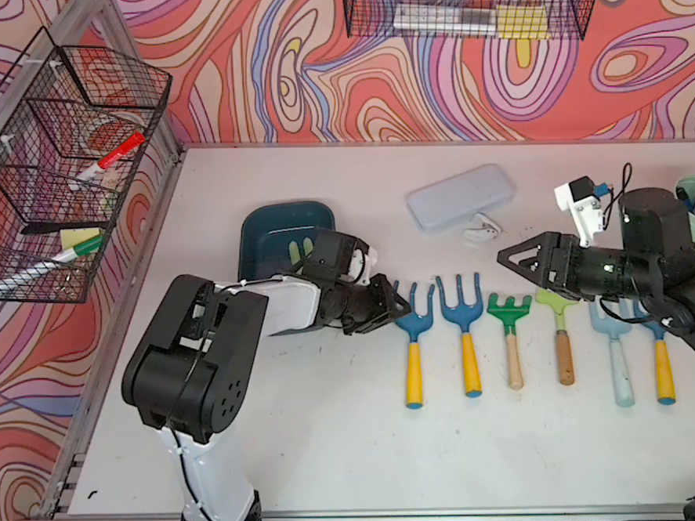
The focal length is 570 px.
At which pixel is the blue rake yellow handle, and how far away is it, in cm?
(463, 315), 97.4 cm
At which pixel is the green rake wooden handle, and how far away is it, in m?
(510, 313), 0.972 m
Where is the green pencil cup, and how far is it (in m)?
(693, 183), 0.987 m
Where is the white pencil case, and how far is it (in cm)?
(461, 195), 112.1 cm
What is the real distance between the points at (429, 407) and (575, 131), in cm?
68.1
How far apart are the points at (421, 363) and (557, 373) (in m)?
0.214
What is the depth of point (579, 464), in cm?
83.1
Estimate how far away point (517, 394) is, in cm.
88.9
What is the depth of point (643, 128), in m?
1.255
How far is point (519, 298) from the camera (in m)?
0.964
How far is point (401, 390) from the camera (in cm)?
88.8
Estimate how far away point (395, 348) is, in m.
0.945
